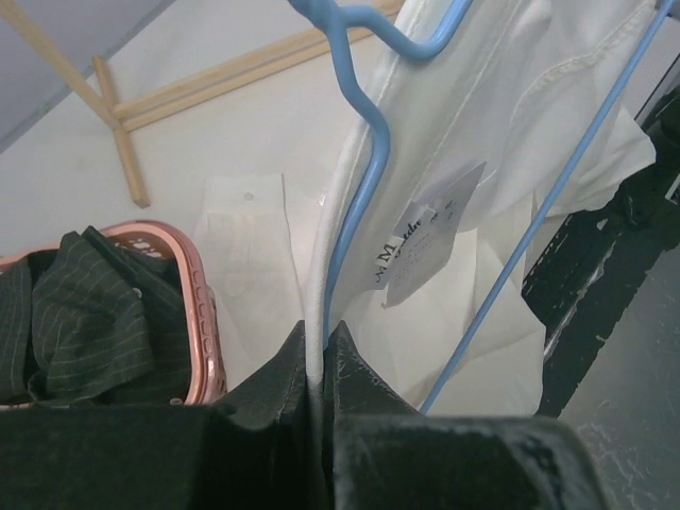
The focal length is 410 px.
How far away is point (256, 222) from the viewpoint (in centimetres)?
55.1

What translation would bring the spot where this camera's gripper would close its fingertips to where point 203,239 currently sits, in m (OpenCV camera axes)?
(-0.180, -0.050, 0.400)

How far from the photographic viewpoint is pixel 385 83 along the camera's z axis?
3.64 inches

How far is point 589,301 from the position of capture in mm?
493

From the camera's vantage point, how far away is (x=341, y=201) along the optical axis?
100mm

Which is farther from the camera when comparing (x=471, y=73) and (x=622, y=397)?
(x=622, y=397)

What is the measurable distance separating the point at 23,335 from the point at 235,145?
0.354m

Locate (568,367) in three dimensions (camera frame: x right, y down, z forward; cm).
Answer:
(25.7, 12.5, 47.1)

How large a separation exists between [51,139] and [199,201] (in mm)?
266

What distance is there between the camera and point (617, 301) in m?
0.491

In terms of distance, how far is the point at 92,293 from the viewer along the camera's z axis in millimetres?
339

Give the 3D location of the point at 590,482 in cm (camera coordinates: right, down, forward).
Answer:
(1.8, 1.7, 3.0)

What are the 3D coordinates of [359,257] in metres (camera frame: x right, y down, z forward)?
(0.004, 0.000, 0.124)

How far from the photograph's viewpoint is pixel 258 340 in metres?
0.503

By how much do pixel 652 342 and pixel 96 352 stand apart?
0.578m

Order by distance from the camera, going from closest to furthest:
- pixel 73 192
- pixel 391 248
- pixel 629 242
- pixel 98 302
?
1. pixel 391 248
2. pixel 98 302
3. pixel 629 242
4. pixel 73 192

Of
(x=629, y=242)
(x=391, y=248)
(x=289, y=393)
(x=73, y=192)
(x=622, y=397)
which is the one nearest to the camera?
(x=289, y=393)

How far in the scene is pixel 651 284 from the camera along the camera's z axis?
49.5 centimetres

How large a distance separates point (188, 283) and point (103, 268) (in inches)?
2.69

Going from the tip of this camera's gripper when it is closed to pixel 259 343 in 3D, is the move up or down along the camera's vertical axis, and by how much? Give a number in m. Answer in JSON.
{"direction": "down", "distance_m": 0.078}

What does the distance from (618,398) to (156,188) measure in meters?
0.638

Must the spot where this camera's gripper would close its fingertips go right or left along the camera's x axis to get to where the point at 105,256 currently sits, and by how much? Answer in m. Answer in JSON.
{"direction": "left", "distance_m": 0.198}

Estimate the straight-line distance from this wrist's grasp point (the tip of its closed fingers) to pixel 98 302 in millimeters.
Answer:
275

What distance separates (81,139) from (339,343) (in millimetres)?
666

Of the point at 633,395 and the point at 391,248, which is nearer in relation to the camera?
the point at 391,248

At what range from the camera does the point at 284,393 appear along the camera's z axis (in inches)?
3.23

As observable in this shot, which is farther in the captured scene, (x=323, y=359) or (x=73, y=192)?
(x=73, y=192)
